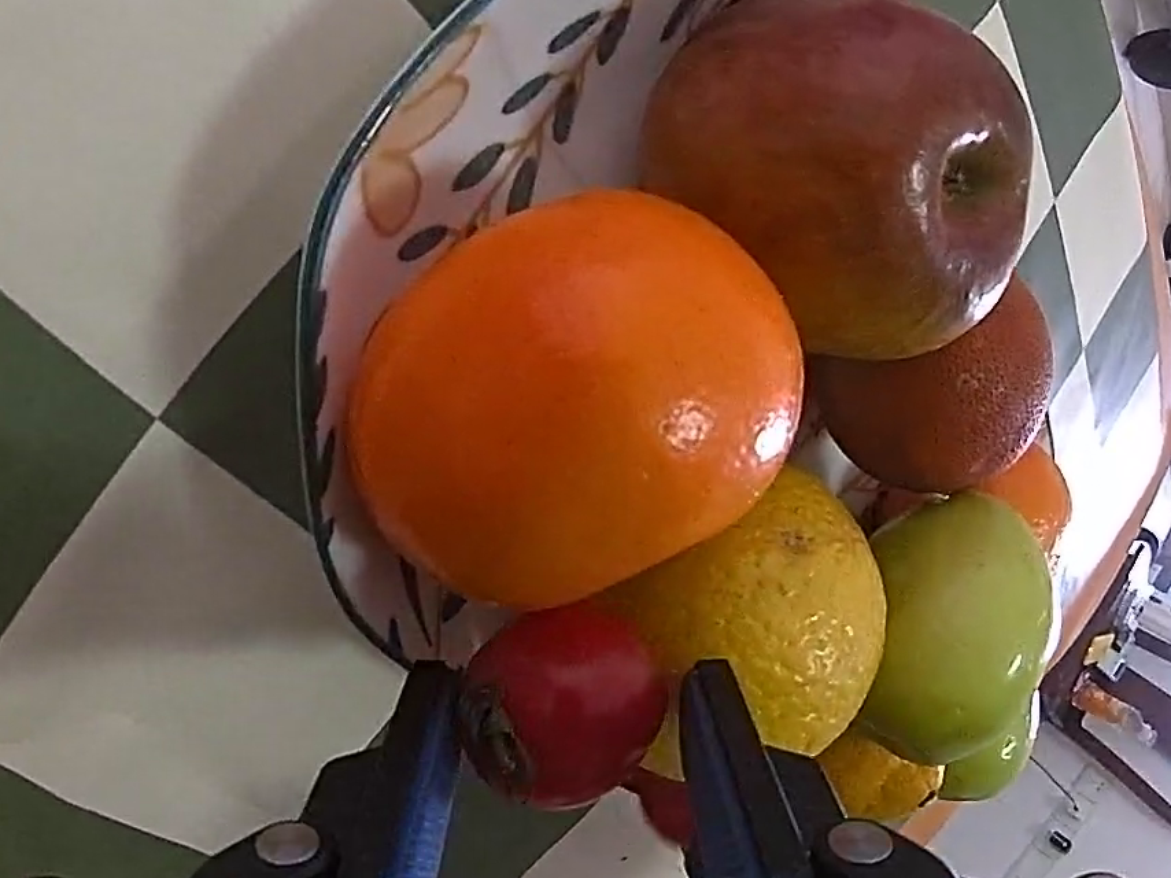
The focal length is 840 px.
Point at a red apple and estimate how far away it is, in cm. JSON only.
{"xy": [839, 170], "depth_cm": 10.2}
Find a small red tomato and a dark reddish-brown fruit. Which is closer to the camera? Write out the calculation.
Small red tomato: pixel (565, 722), depth ≈ 10.6 cm
Dark reddish-brown fruit: pixel (949, 404), depth ≈ 14.9 cm
Comparison: 10.6 < 14.9
Closer to the camera: small red tomato
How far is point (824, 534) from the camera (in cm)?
13.4
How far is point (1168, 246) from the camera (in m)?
2.061
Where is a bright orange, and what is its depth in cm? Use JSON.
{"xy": [572, 397], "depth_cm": 9.2}
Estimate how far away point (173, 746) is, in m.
0.143
